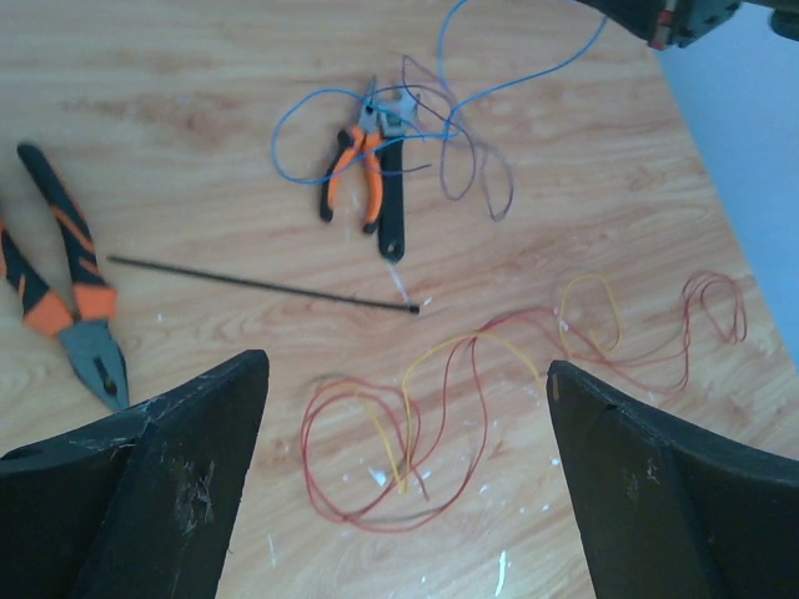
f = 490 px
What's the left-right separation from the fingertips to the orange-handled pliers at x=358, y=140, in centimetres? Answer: 5.0 left
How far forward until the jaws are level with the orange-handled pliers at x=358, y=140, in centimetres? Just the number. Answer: 31.5
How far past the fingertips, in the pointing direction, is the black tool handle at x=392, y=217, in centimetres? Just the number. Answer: 26.9
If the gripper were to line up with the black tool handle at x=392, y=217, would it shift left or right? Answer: left
